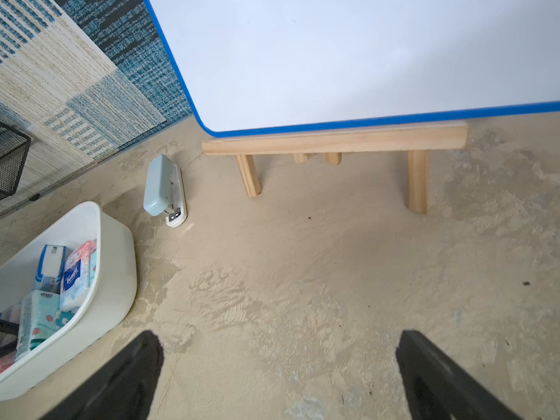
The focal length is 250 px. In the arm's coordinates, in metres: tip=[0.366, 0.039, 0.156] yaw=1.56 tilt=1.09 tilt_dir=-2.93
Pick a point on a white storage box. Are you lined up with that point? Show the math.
White storage box: pixel (86, 224)
Going straight down, the gripper lands at: (347, 366)
Offset right in the image ≈ -0.339 m
Offset up in the image ≈ 0.163 m
Image right, in the arm's axes = (cos(yaw), sin(yaw)) = (cos(1.56), sin(1.56)) = (0.011, 1.000)
Image up, in the arm's axes = (-sin(yaw), cos(yaw)) = (-1.000, 0.011)
Move = offset right × image right + offset up × image up = -0.339 × (0.011, 1.000) + 0.163 × (-1.000, 0.011) = (-0.167, -0.337) m
New position = tip + move = (0.366, 0.039) + (-0.167, -0.337) = (0.199, -0.298) m
Distance to move = √((-0.167)² + (-0.337)²) = 0.376 m
Lined up (within 0.02 m)? 0.376 ≥ 0.02, so no
